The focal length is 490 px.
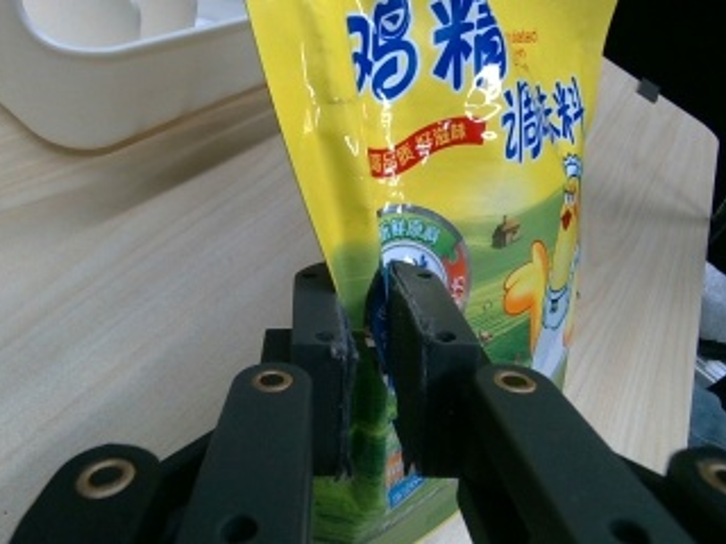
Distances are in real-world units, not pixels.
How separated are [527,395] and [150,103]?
0.581ft

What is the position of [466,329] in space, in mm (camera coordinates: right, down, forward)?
(16, 9, 78)

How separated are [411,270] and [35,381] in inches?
4.54

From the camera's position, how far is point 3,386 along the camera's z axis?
0.128 metres

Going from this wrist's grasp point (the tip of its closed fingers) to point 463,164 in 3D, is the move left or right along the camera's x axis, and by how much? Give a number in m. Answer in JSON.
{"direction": "right", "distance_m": 0.019}

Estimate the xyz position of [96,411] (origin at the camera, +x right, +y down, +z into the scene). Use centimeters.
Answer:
(-7.7, 4.0, 13.5)

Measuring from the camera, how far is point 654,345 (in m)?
0.267

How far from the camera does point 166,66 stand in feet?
0.578

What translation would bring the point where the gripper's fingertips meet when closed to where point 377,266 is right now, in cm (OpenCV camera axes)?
(0.2, -0.8, -2.3)

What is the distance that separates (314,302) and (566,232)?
70mm

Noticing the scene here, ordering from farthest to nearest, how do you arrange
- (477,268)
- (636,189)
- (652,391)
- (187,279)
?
(636,189)
(652,391)
(187,279)
(477,268)

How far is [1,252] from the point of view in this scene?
15.0cm

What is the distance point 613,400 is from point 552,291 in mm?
131

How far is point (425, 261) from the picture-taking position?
0.318ft

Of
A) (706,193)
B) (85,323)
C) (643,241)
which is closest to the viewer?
(85,323)

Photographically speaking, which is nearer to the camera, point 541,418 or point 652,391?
point 541,418

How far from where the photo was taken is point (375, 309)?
0.299 feet

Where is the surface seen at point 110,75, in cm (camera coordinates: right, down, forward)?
(-8.5, -6.6, 15.7)

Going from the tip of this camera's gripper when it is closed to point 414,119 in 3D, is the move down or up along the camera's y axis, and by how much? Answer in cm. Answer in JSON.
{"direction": "up", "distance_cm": 3.5}

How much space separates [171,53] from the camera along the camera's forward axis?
6.80 inches

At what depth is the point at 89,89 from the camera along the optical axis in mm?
157

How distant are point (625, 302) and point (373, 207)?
0.788 feet

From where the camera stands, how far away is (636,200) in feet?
1.196

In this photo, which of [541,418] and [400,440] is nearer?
[541,418]

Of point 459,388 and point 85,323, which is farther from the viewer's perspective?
point 85,323

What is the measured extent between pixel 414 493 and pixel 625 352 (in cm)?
19.1

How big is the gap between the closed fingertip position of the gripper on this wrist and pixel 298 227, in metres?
0.106
